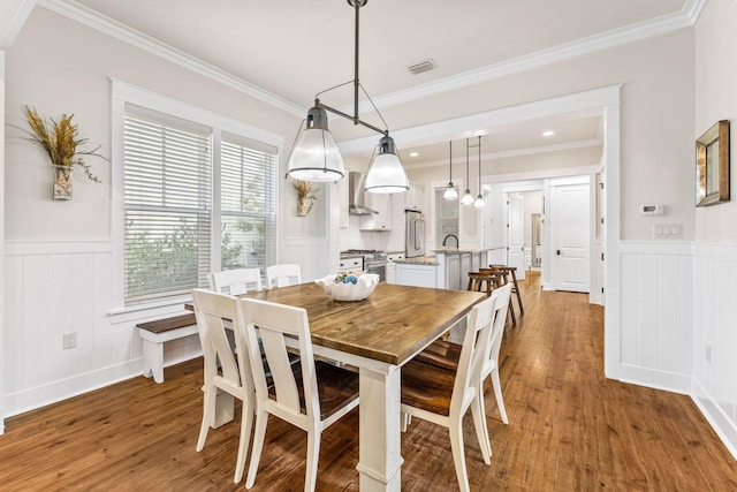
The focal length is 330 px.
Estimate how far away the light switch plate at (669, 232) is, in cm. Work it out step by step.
Edge pixels: (653, 231), (682, 231)
True span ≈ 21.7 cm
Span in the image = 682 − 653 = 29 px
Distance = focal length × true span / span in the image = 330 × 21.7 / 29 = 246.9 cm
